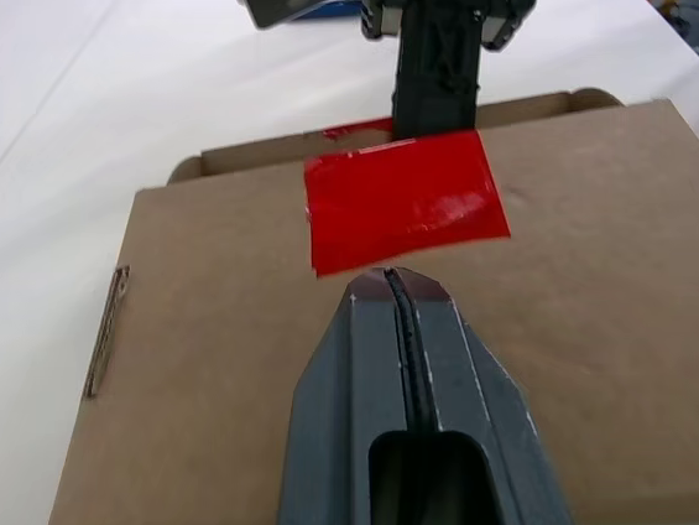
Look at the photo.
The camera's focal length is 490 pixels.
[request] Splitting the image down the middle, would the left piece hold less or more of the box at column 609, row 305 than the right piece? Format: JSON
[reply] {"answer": "less"}
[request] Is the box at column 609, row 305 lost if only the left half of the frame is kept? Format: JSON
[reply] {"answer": "yes"}
